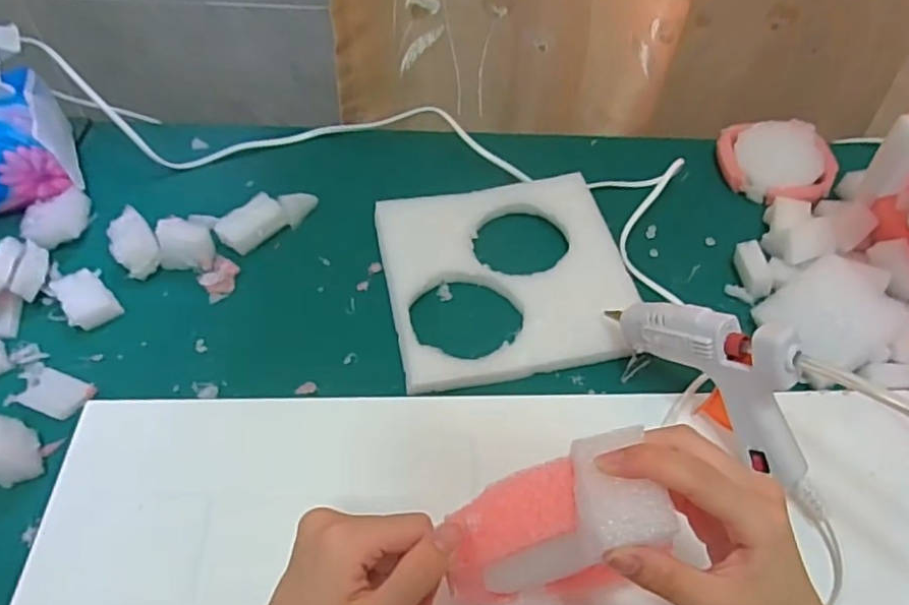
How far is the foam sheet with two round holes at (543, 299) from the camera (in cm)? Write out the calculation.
Endpoints: (389, 302), (623, 262)
True size ≈ 18.1 cm
Size in the image = √((623 − 389)² + (302 − 262)²) = 237 px
Focal length ≈ 640 px
Depth = focal length × true size ÷ size in the image = 640 × 18.1 ÷ 237 = 48.9 cm
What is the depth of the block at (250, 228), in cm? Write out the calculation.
Endpoints: (221, 243), (281, 205)
True size ≈ 5.6 cm
Size in the image = √((281 − 221)² + (243 − 205)²) = 71 px
Depth = focal length × true size ÷ size in the image = 640 × 5.6 ÷ 71 = 50.5 cm
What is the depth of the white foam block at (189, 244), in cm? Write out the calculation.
Endpoints: (157, 243), (214, 243)
True size ≈ 4.3 cm
Size in the image = 214 − 157 = 57 px
Depth = focal length × true size ÷ size in the image = 640 × 4.3 ÷ 57 = 48.3 cm
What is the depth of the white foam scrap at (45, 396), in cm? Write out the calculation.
Endpoints: (20, 376), (90, 398)
True size ≈ 4.8 cm
Size in the image = √((90 − 20)² + (398 − 376)²) = 73 px
Depth = focal length × true size ÷ size in the image = 640 × 4.8 ÷ 73 = 42.1 cm
